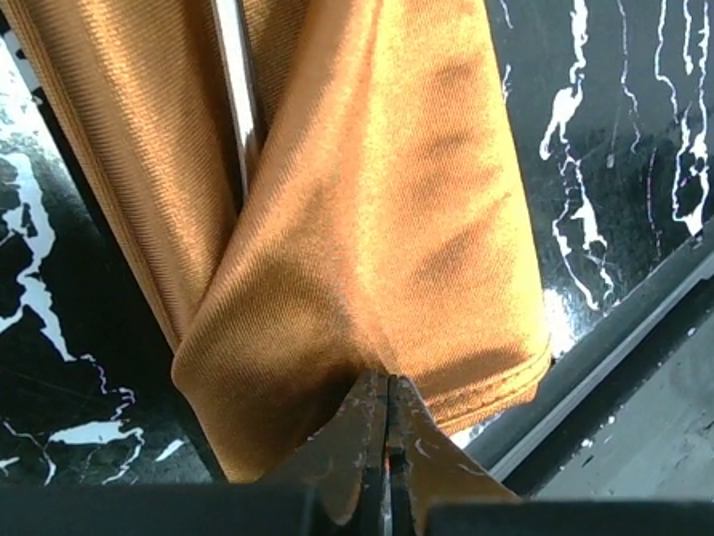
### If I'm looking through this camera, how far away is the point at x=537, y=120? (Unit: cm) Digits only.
17.0

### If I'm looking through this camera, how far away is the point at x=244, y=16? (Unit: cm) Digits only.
11.5

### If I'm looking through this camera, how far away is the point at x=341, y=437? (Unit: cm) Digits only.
10.1

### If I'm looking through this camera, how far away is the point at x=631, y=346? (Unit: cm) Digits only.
25.2

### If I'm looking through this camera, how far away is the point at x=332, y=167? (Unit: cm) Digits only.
12.4

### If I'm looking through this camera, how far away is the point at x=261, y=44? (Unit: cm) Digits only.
12.0

